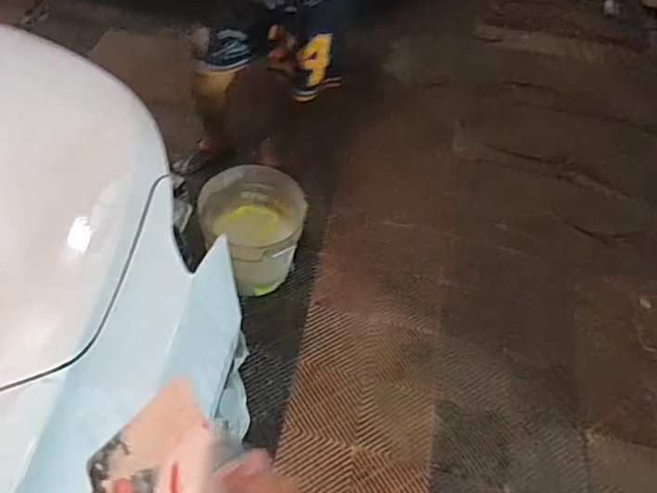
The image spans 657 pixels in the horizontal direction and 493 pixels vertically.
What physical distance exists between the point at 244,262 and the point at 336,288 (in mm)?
345

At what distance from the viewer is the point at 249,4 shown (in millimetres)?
1426

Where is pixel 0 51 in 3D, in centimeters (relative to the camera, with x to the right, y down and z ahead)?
(-69.0, -41.0, 109.5)

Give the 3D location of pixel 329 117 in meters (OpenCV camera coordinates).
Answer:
(-0.010, -0.497, 2.182)

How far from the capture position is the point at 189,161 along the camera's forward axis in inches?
79.31

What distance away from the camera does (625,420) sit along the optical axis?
178.5 cm

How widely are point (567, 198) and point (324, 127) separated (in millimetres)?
998

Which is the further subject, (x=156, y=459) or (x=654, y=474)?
(x=654, y=474)

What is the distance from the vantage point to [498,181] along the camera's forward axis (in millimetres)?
2624

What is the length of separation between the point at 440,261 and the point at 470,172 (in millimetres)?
695

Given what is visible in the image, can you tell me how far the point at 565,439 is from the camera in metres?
1.747

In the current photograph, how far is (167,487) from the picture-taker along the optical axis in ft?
1.303

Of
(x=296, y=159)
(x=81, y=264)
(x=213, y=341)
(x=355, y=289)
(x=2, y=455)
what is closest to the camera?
(x=2, y=455)

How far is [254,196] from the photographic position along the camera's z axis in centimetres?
182.9

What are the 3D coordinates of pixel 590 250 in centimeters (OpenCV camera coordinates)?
(94.2, 1.1, 224.6)

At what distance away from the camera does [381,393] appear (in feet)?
5.685

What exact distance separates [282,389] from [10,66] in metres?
1.123

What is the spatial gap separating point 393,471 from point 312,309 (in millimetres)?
531

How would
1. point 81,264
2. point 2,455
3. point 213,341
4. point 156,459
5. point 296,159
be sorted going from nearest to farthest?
point 156,459, point 2,455, point 81,264, point 213,341, point 296,159

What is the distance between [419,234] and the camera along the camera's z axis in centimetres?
222.5

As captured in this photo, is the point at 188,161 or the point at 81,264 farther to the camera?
the point at 188,161

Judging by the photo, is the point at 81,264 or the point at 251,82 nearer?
the point at 81,264

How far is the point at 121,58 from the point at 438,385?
1945 millimetres
